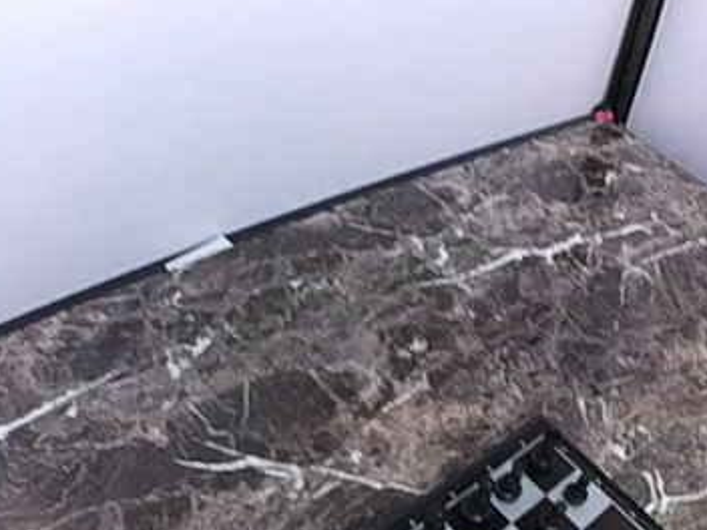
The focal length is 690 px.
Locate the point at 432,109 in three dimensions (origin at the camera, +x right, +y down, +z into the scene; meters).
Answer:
(0.079, -0.156, 0.678)

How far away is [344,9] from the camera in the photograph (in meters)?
0.546

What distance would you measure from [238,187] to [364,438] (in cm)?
25.4

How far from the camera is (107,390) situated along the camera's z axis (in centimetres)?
45.0

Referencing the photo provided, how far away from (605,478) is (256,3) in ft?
1.365

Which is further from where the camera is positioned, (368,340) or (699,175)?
(699,175)

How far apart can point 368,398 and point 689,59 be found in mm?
626

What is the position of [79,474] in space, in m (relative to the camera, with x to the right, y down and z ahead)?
(-0.173, 0.130, 0.397)

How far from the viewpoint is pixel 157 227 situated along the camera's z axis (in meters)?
0.555

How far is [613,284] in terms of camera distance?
57.8 centimetres

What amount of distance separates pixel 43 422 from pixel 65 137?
0.200 meters

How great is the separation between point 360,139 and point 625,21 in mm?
416

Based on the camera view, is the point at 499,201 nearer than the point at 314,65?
No

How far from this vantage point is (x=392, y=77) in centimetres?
62.1

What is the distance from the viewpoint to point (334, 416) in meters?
0.451

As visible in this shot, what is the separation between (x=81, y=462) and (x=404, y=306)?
0.267m

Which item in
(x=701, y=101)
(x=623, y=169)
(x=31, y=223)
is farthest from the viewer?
(x=701, y=101)

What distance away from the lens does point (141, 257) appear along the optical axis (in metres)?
0.561

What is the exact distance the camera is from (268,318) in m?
0.513

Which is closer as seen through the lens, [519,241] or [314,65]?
[314,65]

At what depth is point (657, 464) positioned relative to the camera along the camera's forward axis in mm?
436

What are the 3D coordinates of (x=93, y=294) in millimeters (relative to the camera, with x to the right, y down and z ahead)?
(-205, 21, 519)

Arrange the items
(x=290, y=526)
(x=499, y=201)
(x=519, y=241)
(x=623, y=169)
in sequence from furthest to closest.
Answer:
(x=623, y=169)
(x=499, y=201)
(x=519, y=241)
(x=290, y=526)
